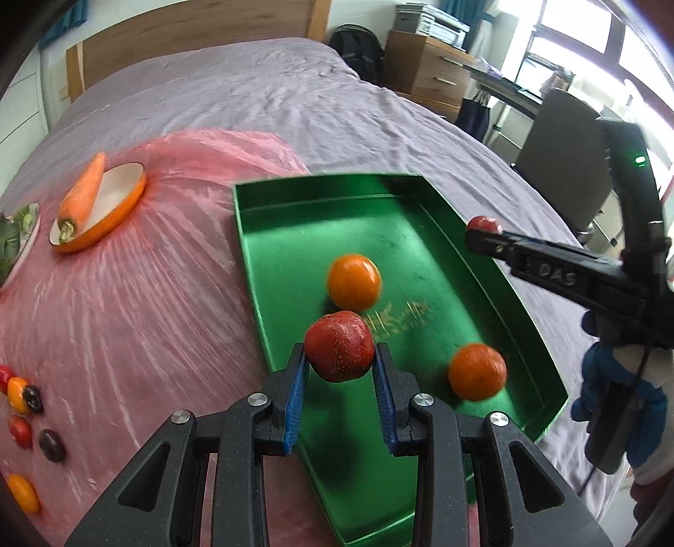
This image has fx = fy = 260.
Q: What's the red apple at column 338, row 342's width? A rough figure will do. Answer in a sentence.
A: It's about 3 centimeters across.
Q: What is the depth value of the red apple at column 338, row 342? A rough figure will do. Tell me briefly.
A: Around 10 centimeters.
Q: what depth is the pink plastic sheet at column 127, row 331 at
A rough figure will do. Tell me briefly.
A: Estimated at 14 centimeters.
